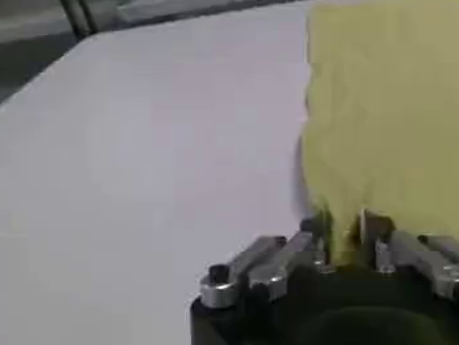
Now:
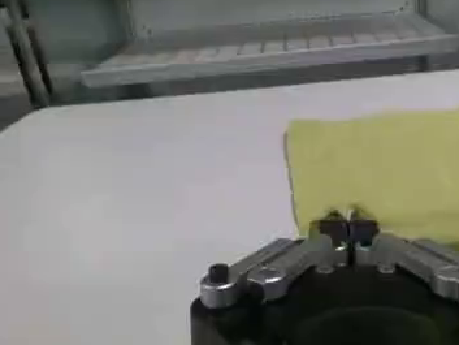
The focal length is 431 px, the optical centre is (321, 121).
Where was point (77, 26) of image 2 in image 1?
out of view
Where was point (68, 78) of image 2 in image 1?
[107, 14]
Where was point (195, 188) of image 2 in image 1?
[239, 85]
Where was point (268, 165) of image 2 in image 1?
[300, 65]
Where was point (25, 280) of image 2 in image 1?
[117, 154]
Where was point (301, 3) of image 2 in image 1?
out of view
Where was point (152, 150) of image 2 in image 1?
[198, 60]
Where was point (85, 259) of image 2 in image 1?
[159, 138]
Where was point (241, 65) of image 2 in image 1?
out of view
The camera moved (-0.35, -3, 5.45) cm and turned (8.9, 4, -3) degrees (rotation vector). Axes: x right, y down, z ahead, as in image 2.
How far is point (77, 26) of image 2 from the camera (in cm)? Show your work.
Same point in image 1: out of view, so can't triangulate
Depth ~ 102.7 cm
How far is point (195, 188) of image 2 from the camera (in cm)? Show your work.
Same point in image 1: (239, 85)
Lens distortion: small
Corrected for the turn = (239, 85) rotated by (-8.9, -4, 3) degrees = (208, 147)
Shift in y = 147 - 188 = -41 px
Pixels from centre = 147 - 121 = 26 px
Depth = (focal length * move down - pixels from centre * move ahead) / shift = (431 * (-3) - 26 * 5.45) / (-41) = (-1293 - 141.7) / (-41) = -1434.7 / (-41) = 35.0 cm
